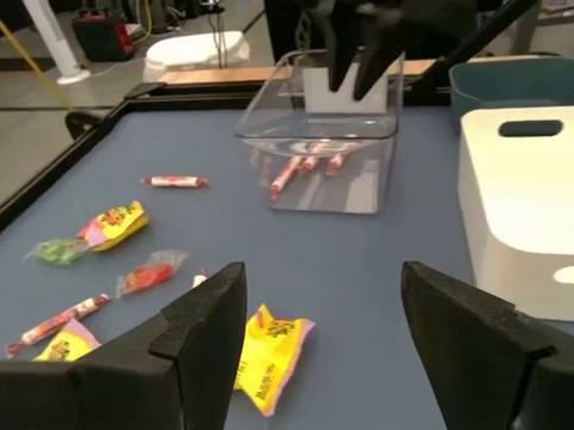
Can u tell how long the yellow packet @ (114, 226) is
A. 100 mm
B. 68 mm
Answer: B
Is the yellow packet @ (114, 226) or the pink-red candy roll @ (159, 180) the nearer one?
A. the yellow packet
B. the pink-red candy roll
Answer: A
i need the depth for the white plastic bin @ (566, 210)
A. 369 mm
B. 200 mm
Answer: A
